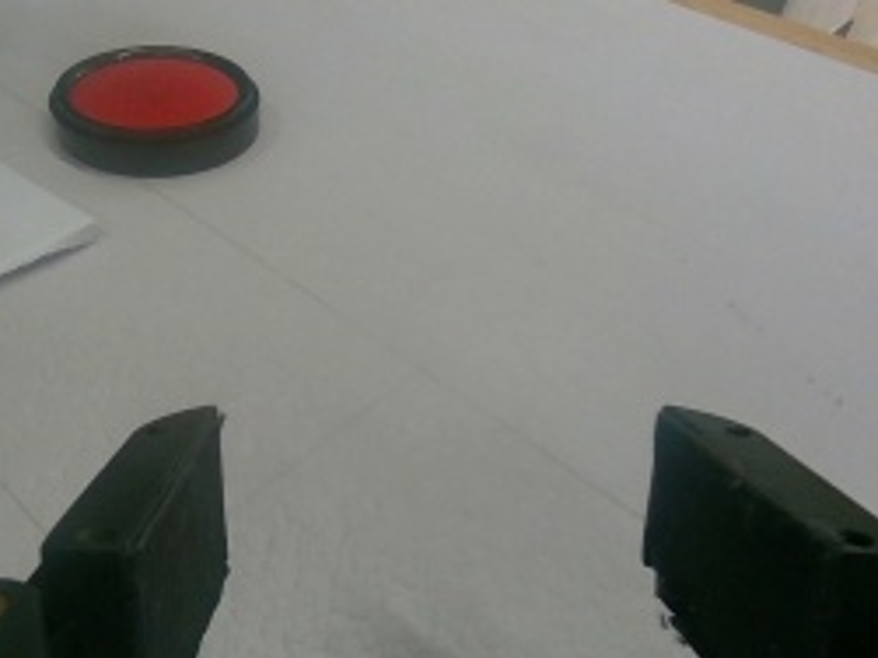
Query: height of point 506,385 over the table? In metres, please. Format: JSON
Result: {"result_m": 0.000}
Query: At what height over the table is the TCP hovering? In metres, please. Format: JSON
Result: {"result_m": 0.045}
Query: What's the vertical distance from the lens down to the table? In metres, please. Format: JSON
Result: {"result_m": 0.132}
